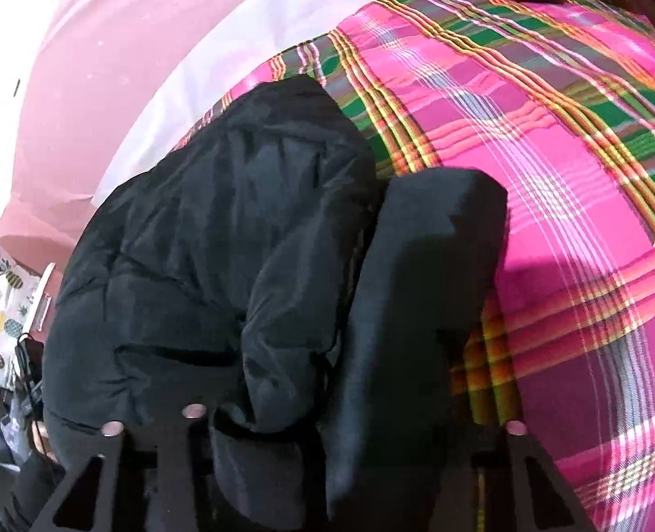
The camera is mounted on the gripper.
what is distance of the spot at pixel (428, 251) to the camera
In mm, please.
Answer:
Roughly 82 millimetres.
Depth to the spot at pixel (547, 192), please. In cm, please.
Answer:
Close to 10.7 centimetres.
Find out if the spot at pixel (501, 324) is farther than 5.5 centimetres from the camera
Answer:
yes
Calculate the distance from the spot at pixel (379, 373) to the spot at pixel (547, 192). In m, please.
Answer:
Estimated: 0.121 metres.
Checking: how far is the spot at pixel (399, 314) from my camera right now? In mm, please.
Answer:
I'd say 76 millimetres.
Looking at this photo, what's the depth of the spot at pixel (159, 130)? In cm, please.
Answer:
Roughly 61.9 centimetres from the viewpoint.
